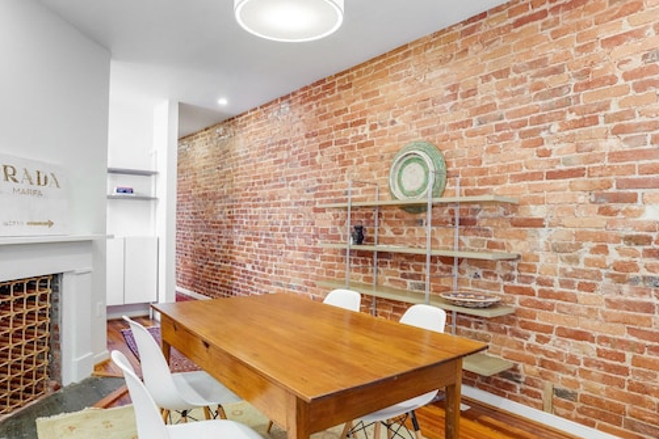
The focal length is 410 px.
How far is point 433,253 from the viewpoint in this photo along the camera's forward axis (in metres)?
2.88

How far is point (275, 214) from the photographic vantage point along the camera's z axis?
4792 mm

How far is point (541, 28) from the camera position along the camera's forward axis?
8.80 ft

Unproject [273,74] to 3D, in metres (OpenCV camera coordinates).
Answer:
(-0.56, -1.44, 4.05)

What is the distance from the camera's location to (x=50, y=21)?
286 centimetres

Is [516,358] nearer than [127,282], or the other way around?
[516,358]

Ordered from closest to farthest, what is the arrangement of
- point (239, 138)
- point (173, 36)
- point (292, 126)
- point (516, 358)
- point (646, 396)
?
point (646, 396) < point (516, 358) < point (173, 36) < point (292, 126) < point (239, 138)

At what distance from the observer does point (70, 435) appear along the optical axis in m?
2.25

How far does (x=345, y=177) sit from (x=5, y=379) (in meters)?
3.04

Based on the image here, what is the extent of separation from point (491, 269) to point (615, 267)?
27.0 inches

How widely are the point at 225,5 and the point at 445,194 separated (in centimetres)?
207

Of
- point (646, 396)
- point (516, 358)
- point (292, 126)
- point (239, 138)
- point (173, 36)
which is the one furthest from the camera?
point (239, 138)

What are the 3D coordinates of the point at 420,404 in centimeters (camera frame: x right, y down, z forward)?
(40, 82, 182)

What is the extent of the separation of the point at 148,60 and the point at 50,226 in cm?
176

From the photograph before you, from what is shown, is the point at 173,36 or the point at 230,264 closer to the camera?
the point at 173,36

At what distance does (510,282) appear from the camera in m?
2.78

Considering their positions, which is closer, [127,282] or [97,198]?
[97,198]

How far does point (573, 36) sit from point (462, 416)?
8.01ft

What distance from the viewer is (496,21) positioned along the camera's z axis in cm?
289

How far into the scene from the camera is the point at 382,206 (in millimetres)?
3574

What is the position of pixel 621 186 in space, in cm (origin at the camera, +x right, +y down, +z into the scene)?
(158, -18, 235)

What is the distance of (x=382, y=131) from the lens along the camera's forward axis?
11.8 ft

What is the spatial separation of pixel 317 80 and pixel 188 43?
4.47 feet
